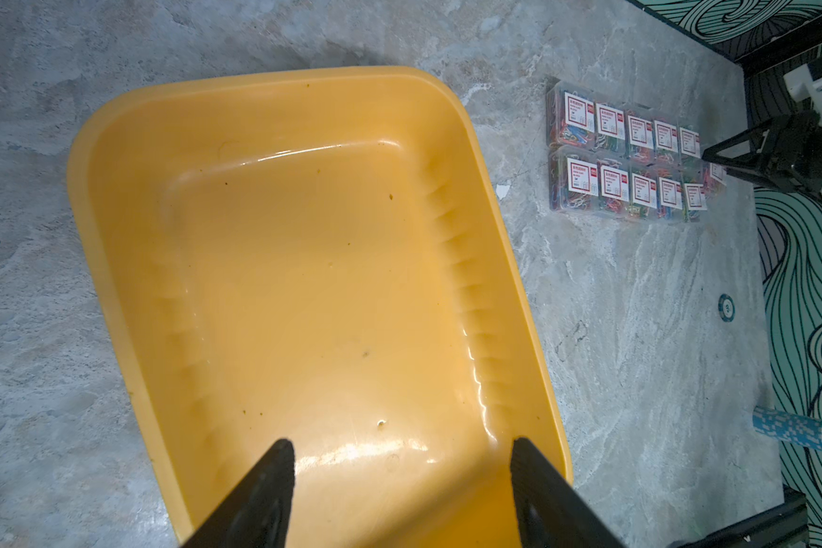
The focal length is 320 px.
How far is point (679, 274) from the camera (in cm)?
44.8
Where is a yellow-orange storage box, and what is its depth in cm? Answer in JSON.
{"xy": [296, 276], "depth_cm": 25.6}
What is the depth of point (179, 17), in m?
0.241
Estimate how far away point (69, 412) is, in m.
0.197
